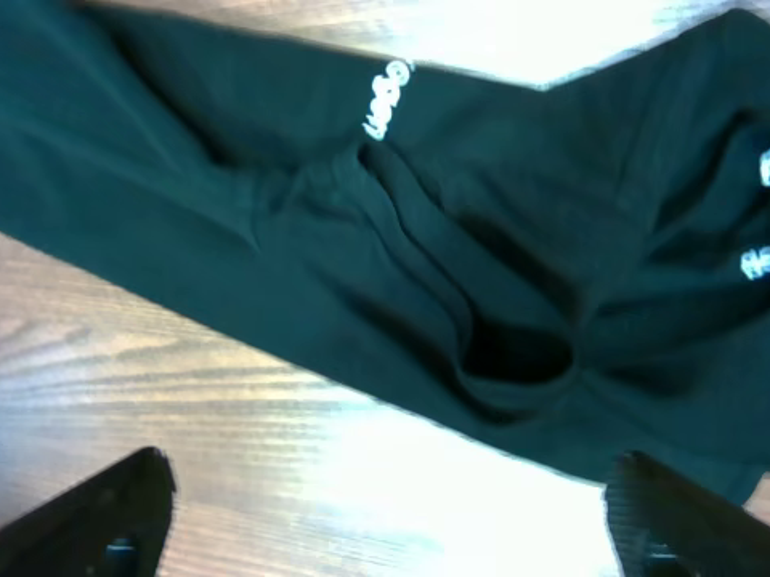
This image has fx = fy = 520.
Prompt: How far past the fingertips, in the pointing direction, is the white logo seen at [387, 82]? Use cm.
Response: 18.1 centimeters

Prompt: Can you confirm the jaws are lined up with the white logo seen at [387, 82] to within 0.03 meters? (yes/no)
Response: no

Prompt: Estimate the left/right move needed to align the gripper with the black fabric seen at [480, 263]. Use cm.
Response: right by 4.1 centimeters

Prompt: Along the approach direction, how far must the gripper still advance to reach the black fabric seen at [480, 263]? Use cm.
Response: 14.9 centimeters

